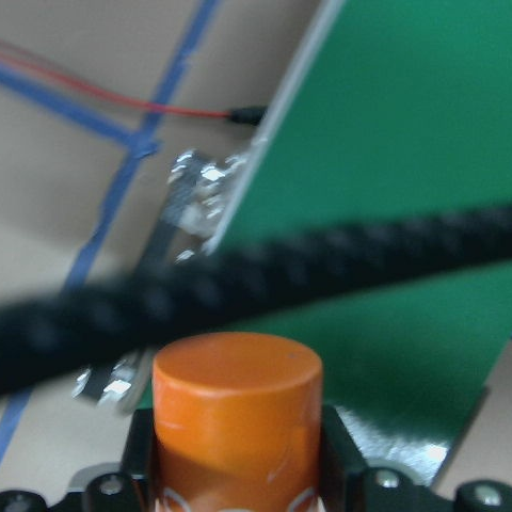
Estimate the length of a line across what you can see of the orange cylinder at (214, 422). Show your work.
Physical size: about 4.1 cm
Edges: (155, 422), (319, 422)
Apparent size = 319 - 155 = 164 px
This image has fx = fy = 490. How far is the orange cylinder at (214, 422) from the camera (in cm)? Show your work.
Depth = focal length * physical size / apparent size = 490 * 4.1 / 164 = 12.2 cm
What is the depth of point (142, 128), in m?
0.271
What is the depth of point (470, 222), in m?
0.225
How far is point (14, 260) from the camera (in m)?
0.272
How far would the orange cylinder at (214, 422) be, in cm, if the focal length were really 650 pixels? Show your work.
Depth = focal length * physical size / apparent size = 650 * 4.1 / 164 = 16.2 cm
